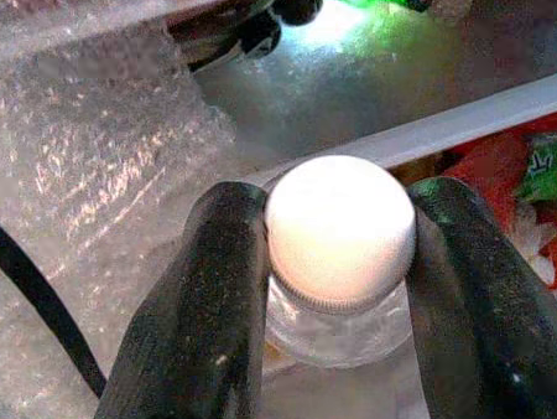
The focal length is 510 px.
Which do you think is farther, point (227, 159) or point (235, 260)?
point (227, 159)

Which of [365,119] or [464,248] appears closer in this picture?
[464,248]

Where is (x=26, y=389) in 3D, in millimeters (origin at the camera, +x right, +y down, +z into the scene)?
(-122, 87, 256)

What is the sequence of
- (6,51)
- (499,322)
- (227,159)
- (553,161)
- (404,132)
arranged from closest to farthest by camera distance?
1. (499,322)
2. (6,51)
3. (227,159)
4. (404,132)
5. (553,161)

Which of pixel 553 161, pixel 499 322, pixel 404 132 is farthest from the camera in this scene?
pixel 553 161

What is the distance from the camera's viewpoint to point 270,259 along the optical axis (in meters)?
0.090

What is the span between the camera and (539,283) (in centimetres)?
6.9

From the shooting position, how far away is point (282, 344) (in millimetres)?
109

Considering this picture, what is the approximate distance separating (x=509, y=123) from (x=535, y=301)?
14.81 inches

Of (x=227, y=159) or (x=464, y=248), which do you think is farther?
(x=227, y=159)

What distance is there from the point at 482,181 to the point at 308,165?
0.444 metres

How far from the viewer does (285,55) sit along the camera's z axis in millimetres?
561

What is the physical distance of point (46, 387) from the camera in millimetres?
262

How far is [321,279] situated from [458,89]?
407mm

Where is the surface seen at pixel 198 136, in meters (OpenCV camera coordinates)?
(-0.045, -0.041, 0.287)

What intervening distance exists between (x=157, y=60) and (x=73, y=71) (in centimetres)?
4.4

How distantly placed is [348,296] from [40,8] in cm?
22.6

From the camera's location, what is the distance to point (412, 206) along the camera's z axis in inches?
3.60

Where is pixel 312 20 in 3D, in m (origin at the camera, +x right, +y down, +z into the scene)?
(0.042, -0.231, 0.604)

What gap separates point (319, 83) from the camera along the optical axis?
503 millimetres

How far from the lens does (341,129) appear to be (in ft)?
1.432

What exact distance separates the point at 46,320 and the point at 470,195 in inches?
8.58

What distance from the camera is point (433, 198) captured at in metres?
0.089
